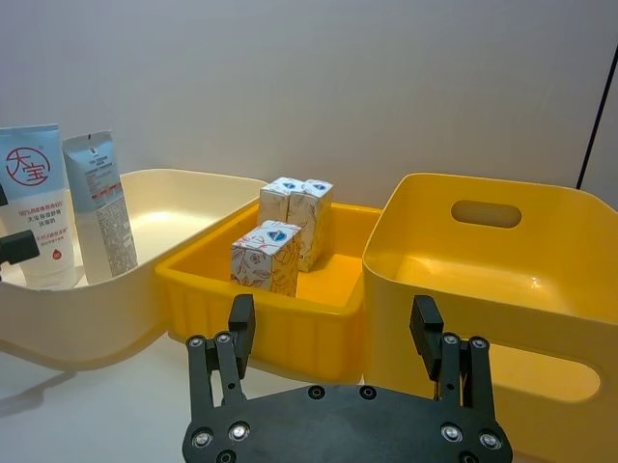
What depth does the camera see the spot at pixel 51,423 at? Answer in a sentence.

The camera sees the spot at pixel 51,423 at a depth of 10 inches.

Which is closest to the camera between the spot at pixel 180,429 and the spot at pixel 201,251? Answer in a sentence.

The nearer to the camera, of the spot at pixel 180,429 and the spot at pixel 201,251, is the spot at pixel 180,429.

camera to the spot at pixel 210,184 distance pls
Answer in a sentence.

In camera coordinates, the spot at pixel 210,184 has a depth of 23 inches.

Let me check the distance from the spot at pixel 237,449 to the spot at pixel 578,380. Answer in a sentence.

The spot at pixel 237,449 and the spot at pixel 578,380 sit about 14 inches from each other.

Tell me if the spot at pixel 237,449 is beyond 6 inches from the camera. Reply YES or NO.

NO

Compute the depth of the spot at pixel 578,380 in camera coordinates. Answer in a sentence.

The camera is separated from the spot at pixel 578,380 by 13 inches.

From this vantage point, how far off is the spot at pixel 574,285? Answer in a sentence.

The estimated depth of the spot at pixel 574,285 from the camera is 16 inches.

